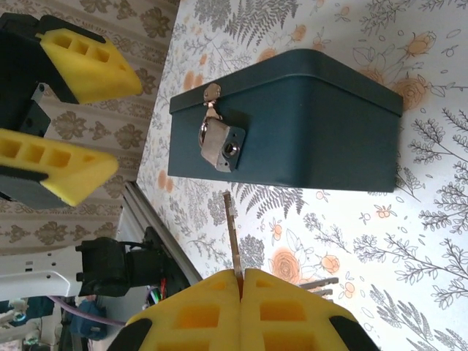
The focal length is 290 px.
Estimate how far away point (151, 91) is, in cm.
72.5
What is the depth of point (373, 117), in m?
0.195
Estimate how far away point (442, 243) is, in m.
0.199
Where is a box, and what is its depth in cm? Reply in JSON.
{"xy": [307, 123], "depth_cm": 15.6}
